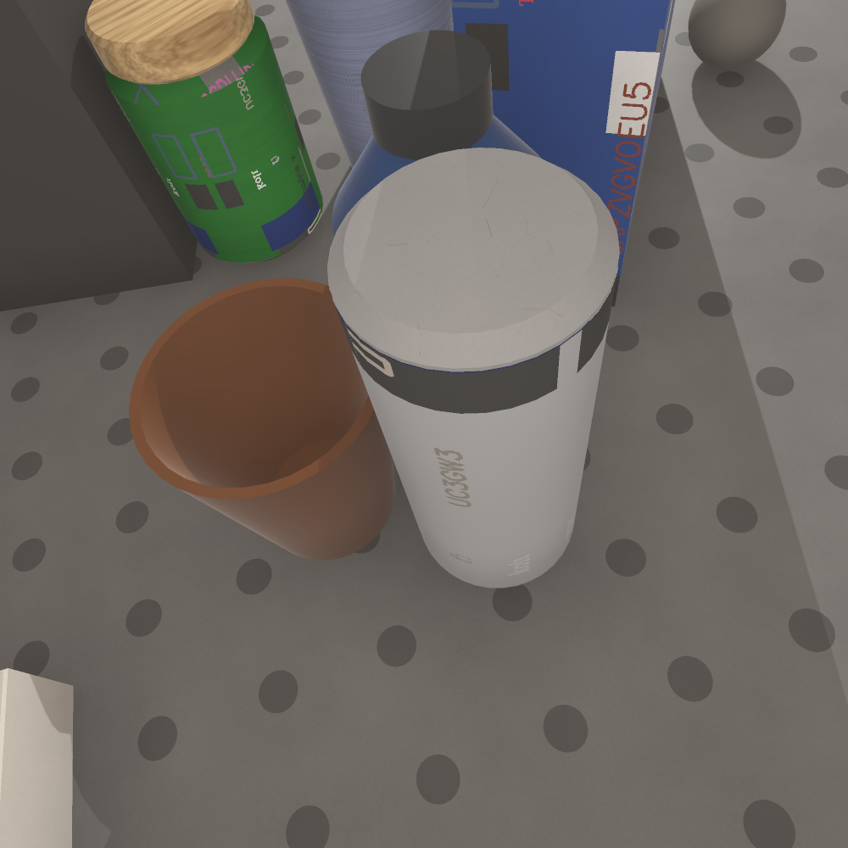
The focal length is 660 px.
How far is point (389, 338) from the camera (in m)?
0.111
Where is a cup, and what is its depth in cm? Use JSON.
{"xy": [267, 418], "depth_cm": 23.3}
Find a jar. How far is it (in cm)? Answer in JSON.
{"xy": [212, 119], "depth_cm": 24.2}
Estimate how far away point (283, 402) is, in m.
0.232
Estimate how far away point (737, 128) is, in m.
0.314
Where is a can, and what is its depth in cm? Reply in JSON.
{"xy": [481, 347], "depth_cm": 10.7}
